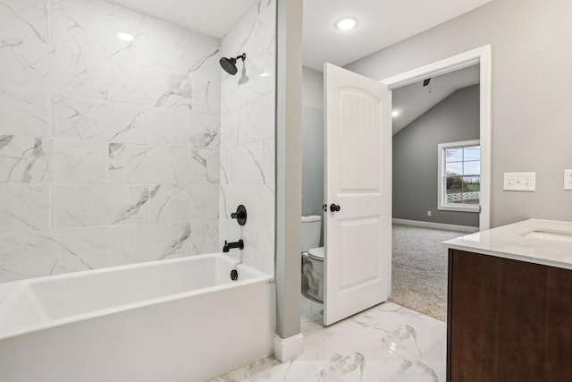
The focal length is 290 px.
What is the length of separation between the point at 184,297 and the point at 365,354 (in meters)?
1.15

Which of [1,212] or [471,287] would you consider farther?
[1,212]

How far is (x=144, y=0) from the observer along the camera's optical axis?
1921mm

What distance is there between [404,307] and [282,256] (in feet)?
4.60

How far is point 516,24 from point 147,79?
255 centimetres

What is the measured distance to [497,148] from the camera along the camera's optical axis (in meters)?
1.97

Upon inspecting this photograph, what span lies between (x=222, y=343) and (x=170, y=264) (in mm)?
777

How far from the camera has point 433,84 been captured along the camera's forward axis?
554cm

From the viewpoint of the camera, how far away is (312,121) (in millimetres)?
3250

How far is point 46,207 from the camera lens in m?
1.76

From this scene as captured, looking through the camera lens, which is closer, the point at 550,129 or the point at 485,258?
the point at 485,258

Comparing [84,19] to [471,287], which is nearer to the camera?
[471,287]

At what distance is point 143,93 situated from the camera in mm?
2076

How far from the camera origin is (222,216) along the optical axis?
2.45m

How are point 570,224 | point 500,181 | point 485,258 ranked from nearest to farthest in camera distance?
point 485,258
point 570,224
point 500,181

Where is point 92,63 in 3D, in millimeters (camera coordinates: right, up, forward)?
(-1274, 841, 1886)

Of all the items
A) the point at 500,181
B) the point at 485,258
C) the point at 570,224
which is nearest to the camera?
the point at 485,258

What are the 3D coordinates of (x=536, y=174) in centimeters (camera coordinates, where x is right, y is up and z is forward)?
(158, 11, 180)

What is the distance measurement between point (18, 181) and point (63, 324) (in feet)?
3.32

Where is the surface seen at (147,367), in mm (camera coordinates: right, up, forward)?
(-653, -832, 1354)

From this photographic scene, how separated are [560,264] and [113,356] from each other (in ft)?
5.64

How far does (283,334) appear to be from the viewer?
5.72 ft

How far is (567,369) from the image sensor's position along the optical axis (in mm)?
862
